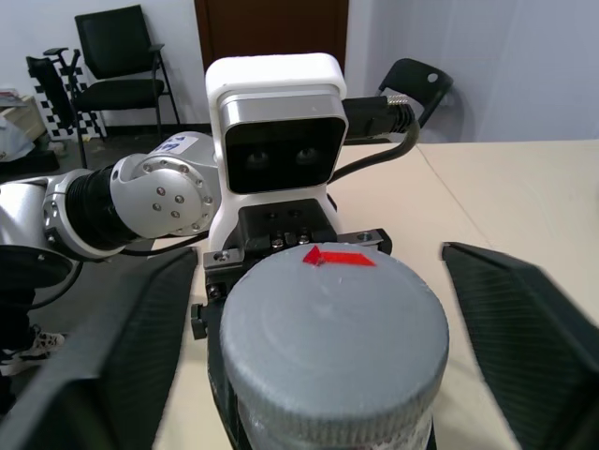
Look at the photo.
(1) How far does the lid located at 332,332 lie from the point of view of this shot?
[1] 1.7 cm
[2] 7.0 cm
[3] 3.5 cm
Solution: 2
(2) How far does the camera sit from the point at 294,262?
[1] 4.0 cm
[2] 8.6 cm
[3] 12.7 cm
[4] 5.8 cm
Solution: 2
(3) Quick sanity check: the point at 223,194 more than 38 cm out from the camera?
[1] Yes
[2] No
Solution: 2
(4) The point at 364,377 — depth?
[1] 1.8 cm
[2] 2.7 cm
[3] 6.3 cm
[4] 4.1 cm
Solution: 3
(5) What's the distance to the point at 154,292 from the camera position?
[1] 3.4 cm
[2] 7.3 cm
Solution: 2
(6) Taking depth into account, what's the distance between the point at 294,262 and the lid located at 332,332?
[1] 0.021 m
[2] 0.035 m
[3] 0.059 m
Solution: 1
